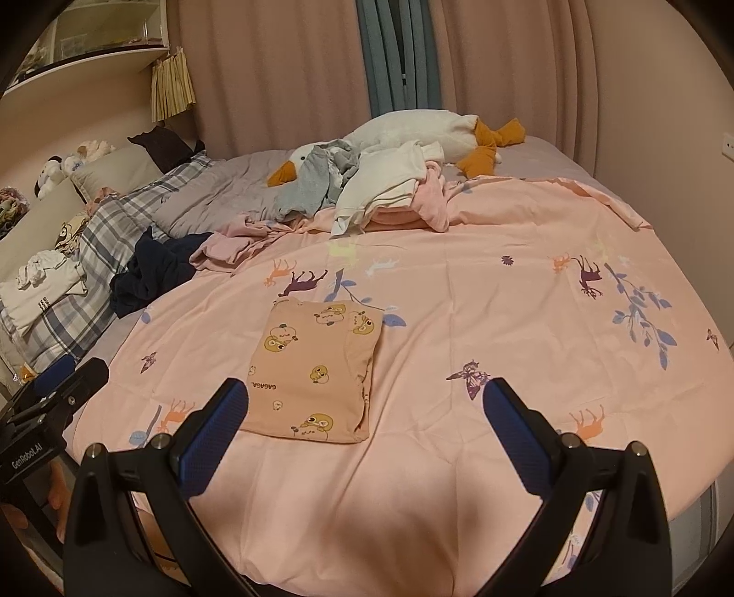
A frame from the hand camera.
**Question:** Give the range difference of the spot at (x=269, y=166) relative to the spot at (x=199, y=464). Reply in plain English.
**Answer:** It's 1.092 meters deeper.

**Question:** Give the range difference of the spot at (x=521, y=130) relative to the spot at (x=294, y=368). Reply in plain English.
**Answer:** It's 0.582 meters deeper.

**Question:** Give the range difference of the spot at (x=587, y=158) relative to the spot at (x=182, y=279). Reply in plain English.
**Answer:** It's 0.440 meters deeper.

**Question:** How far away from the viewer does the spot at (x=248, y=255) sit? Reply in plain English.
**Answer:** Roughly 0.660 meters from the viewpoint.

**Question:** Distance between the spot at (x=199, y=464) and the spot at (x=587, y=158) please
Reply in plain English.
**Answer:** The distance is about 1.814 meters.

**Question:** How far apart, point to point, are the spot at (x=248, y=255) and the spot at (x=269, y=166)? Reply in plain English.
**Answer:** Around 0.732 meters.

